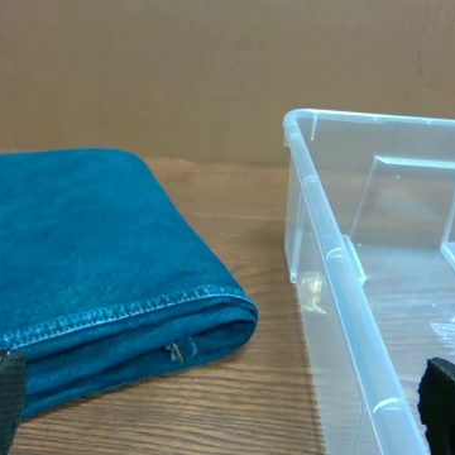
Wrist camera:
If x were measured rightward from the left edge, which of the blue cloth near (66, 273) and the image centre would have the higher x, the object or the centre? The centre
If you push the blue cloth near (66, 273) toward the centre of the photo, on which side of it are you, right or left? Left
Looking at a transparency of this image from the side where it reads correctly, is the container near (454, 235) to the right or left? Right
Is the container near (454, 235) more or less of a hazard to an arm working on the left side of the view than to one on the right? Less
